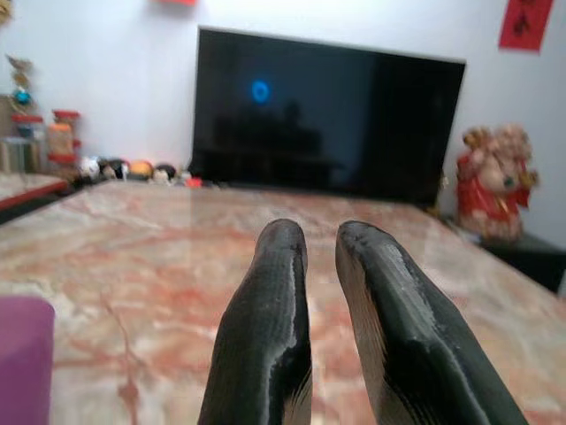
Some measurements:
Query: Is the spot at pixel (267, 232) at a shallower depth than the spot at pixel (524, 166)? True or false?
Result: True.
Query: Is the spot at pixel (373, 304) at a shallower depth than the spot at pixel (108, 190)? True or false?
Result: True.
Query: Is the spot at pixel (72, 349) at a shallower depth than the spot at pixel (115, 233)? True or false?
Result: True.
